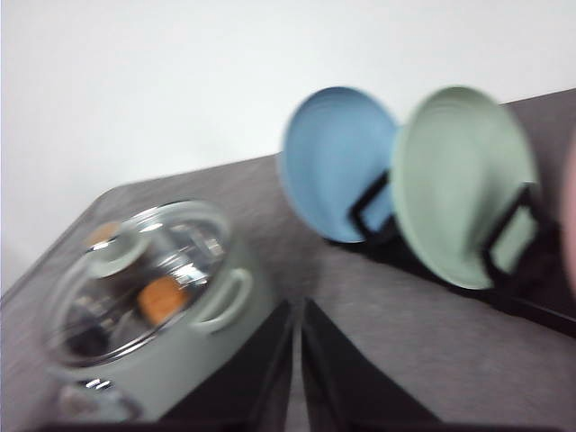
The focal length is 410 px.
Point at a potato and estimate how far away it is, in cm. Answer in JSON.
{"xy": [163, 300], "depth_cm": 46.1}
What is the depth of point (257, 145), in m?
0.875
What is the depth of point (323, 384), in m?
0.079
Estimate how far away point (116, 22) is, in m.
0.770
